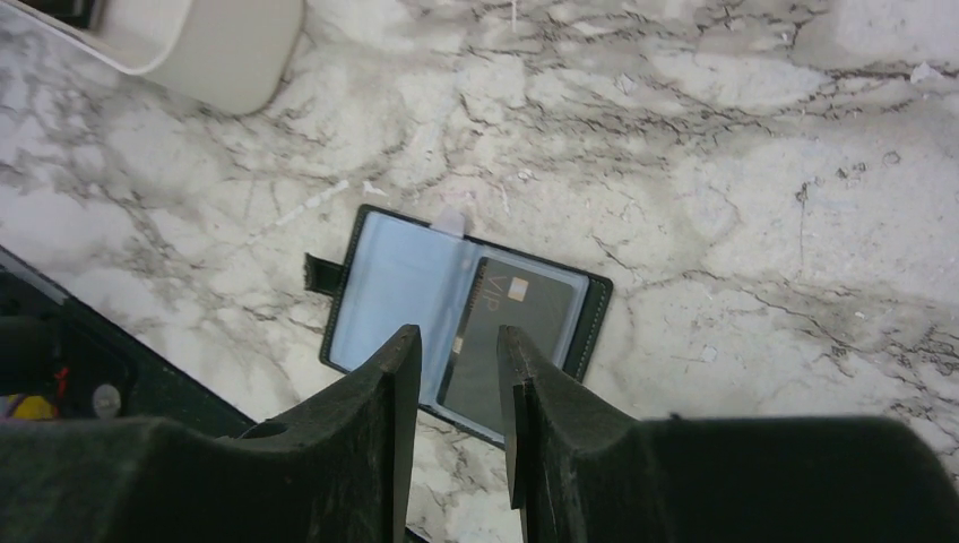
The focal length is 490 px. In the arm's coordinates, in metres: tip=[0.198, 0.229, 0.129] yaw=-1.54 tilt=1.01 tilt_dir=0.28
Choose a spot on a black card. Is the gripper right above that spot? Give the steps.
Black card: at (517, 299)
Going straight down, the gripper lands at: (545, 327)
Error right in the image ≈ -0.015 m
Error up in the image ≈ 0.015 m
Image right, in the arm's axes = (cos(yaw), sin(yaw)) = (cos(-1.54), sin(-1.54)) = (0.031, -1.000)
Image up, in the arm's axes = (-sin(yaw), cos(yaw)) = (1.000, 0.031)
Move = error right · image right + error up · image up = -0.015 · (0.031, -1.000) + 0.015 · (1.000, 0.031) = (0.015, 0.015) m
Target = tip + move = (0.198, 0.229) + (0.015, 0.015) = (0.213, 0.244) m
Distance to move = √(0.015² + 0.015²) = 0.021 m
Lined up (within 0.02 m)? 0.021 ≥ 0.02, so no
